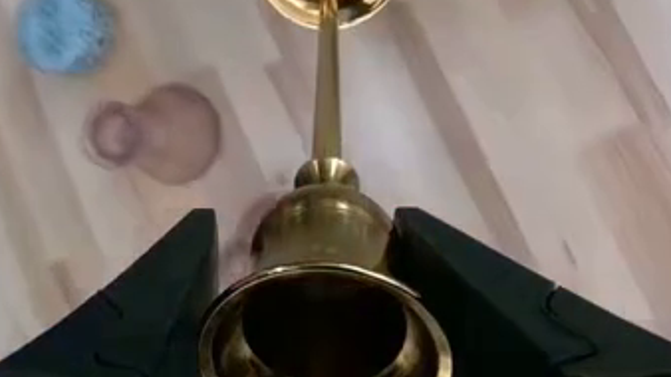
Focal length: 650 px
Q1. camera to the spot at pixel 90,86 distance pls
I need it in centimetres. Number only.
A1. 44.8

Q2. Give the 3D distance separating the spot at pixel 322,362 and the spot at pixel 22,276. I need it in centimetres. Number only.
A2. 44.0

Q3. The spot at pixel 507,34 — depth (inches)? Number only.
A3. 15.5

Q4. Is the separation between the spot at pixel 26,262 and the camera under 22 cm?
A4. No

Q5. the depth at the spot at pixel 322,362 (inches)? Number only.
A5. 3.7

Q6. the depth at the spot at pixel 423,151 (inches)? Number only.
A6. 16.1

